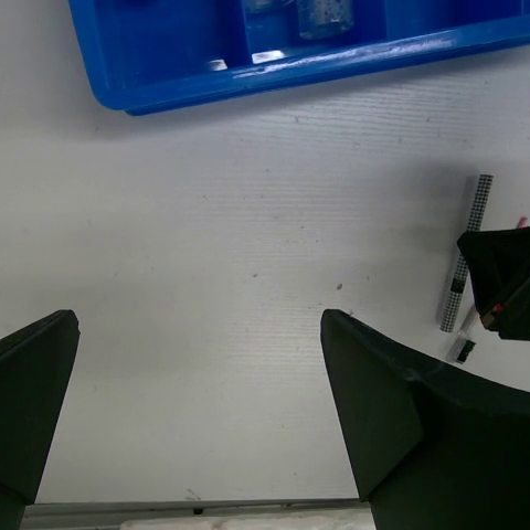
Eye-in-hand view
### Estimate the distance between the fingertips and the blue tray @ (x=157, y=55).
It measures 230 mm.

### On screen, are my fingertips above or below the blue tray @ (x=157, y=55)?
In the image, the fingertips are below the blue tray @ (x=157, y=55).

